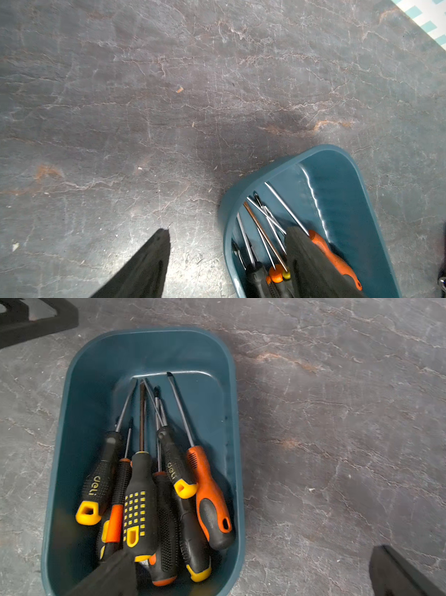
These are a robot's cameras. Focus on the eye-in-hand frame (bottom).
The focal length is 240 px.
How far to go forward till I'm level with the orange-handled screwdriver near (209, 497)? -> 13 centimeters
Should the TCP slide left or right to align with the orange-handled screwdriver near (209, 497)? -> Left
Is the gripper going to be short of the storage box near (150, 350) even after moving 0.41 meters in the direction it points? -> No
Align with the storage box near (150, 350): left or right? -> Left
